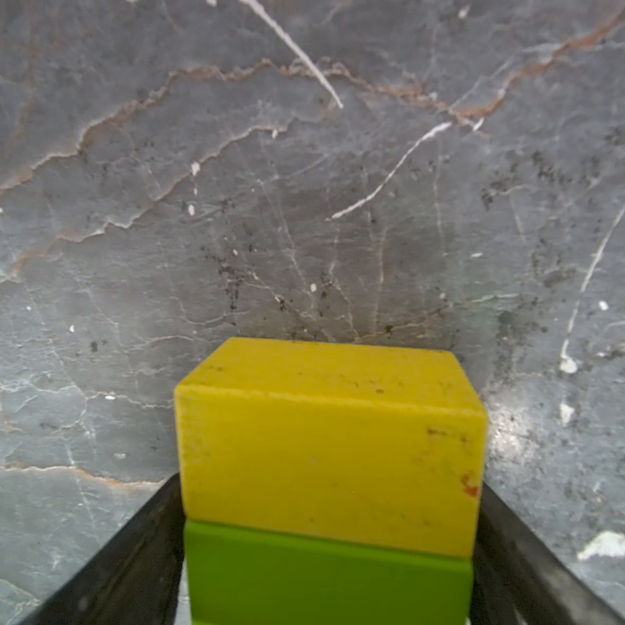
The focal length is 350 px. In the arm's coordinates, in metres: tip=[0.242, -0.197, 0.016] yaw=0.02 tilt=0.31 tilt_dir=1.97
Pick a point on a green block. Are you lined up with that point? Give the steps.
Green block: pixel (326, 573)
Spot straight below the gripper: (320, 495)
Gap right in the picture ≈ 0.004 m
Gap up in the picture ≈ 0.004 m
Picture right, in the arm's axes = (cos(yaw), sin(yaw)) = (cos(0.02), sin(0.02)) = (1.000, 0.020)
Picture up, in the arm's axes = (-sin(yaw), cos(yaw)) = (-0.020, 1.000)
Move = gap right · picture right + gap up · picture up = 0.004 · (1.000, 0.020) + 0.004 · (-0.020, 1.000) = (0.004, 0.004) m
Target = tip + move = (0.242, -0.197) + (0.004, 0.004) = (0.246, -0.193) m
Distance to move = √(0.004² + 0.004²) = 0.006 m
Lined up (within 0.02 m)? 0.006 < 0.02, so yes
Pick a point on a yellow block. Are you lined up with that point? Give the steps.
Yellow block: pixel (329, 433)
Spot straight below the gripper: (320, 495)
Gap right in the picture ≈ 0.005 m
Gap up in the picture ≈ 0.033 m
Picture right, in the arm's axes = (cos(yaw), sin(yaw)) = (cos(0.02), sin(0.02)) = (1.000, 0.020)
Picture up, in the arm's axes = (-sin(yaw), cos(yaw)) = (-0.020, 1.000)
Move = gap right · picture right + gap up · picture up = 0.005 · (1.000, 0.020) + 0.033 · (-0.020, 1.000) = (0.004, 0.033) m
Target = tip + move = (0.242, -0.197) + (0.004, 0.033) = (0.246, -0.164) m
Distance to move = √(0.004² + 0.033²) = 0.033 m
Lined up (within 0.02 m)? 0.033 ≥ 0.02, so no
